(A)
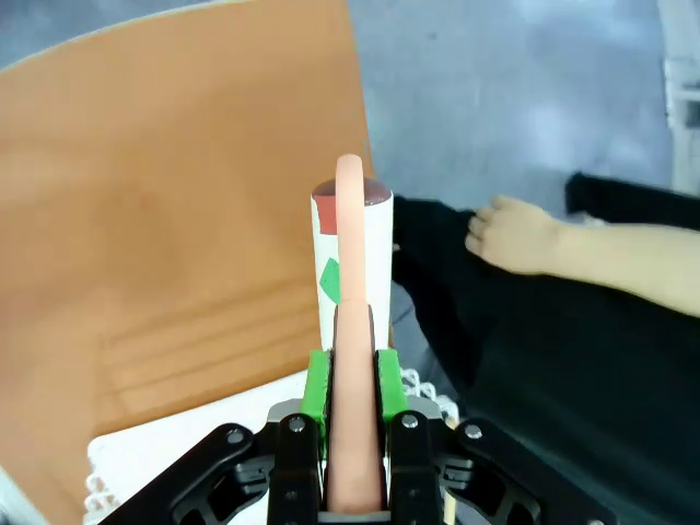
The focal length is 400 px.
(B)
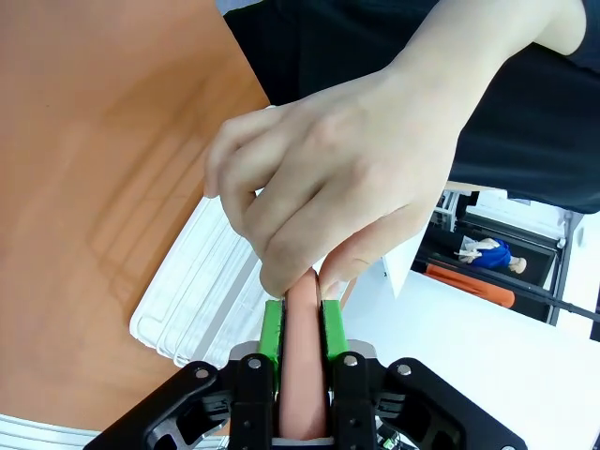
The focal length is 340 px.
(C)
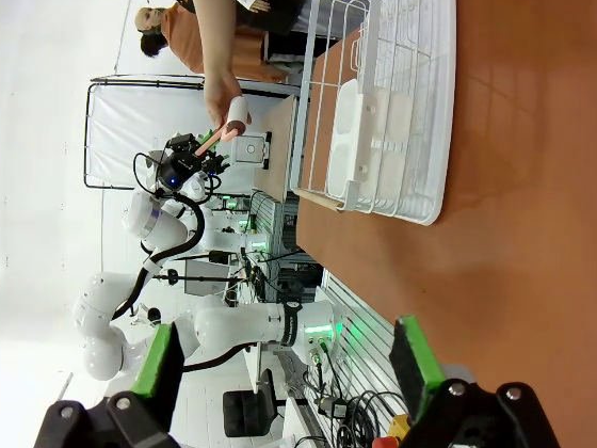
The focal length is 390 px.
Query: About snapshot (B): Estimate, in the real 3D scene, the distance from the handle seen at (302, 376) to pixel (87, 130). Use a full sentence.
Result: The Euclidean distance from the handle seen at (302, 376) to pixel (87, 130) measures 33.6 centimeters.
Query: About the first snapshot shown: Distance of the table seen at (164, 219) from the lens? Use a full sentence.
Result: The camera depth at the table seen at (164, 219) is 36.1 centimeters.
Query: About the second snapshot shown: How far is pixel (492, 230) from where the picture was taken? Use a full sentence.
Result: Pixel (492, 230) appears at a camera distance of 376.8 centimeters.
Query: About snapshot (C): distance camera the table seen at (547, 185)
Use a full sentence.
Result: The depth of the table seen at (547, 185) is 34.8 centimeters.
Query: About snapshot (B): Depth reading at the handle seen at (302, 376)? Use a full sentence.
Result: The distance from the camera to the handle seen at (302, 376) comes out to 10.3 centimeters.
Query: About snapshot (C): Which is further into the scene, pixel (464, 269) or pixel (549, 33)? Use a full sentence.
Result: When pixel (464, 269) and pixel (549, 33) are compared by camera distance, the farther is pixel (464, 269).
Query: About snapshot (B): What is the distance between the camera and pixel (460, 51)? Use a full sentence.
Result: Relative to the camera, pixel (460, 51) sits at a depth of 17.1 centimeters.
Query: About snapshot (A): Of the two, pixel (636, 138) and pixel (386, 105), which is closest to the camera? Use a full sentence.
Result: Pixel (636, 138) and pixel (386, 105) differ in depth, and the closer of them is pixel (386, 105).
